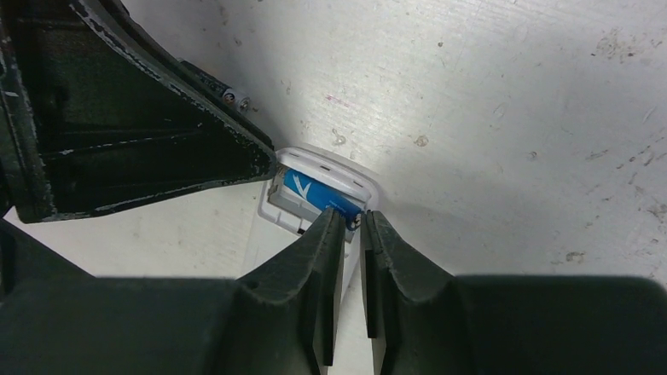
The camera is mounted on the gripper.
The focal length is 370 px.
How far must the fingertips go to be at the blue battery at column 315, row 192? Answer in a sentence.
The gap from the gripper tips to the blue battery at column 315, row 192 is around 0.9 in.

